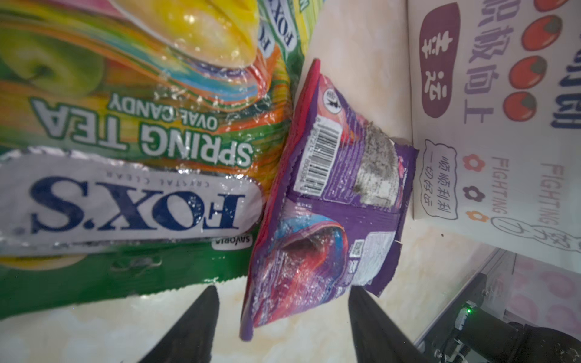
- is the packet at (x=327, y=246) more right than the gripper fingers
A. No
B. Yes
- B
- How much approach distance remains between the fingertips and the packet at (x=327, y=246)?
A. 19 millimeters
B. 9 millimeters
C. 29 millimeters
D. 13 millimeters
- C
